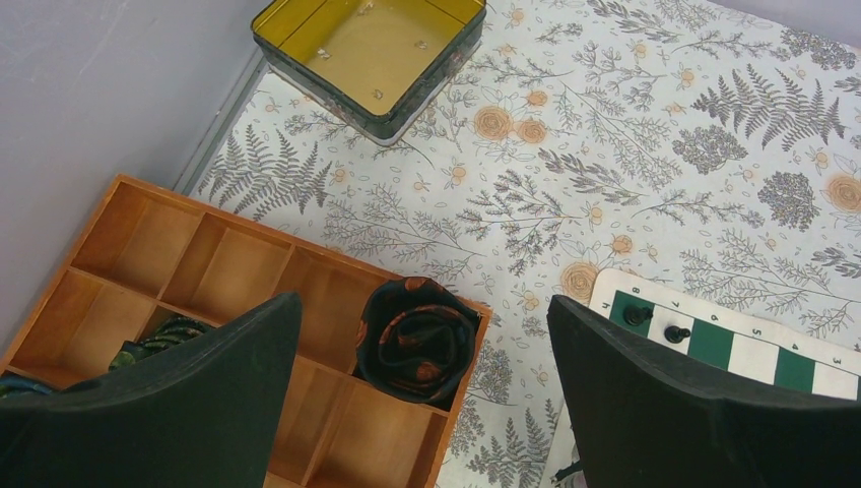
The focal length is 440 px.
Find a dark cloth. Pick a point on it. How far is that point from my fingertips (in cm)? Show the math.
Where the fingertips would meet: at (426, 304), depth ≈ 14.9 cm
Dark cloth: at (416, 325), depth ≈ 33.7 cm
Forward = object depth - fingertip depth = 33.7 - 14.9 = 18.8 cm
Right of the fingertips ≈ -1.0 cm
Down from the fingertips ≈ 4.0 cm
Straight-line distance = √(forward² + right² + down²) = √(18.8² + (-1.0)² + 4.0²) = 19.2 cm
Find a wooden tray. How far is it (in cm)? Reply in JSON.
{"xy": [189, 271], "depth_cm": 37.6}
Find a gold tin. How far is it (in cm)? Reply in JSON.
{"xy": [369, 55], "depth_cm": 46.5}
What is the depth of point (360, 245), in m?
0.412
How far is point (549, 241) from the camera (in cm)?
41.3
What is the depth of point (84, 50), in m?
0.323
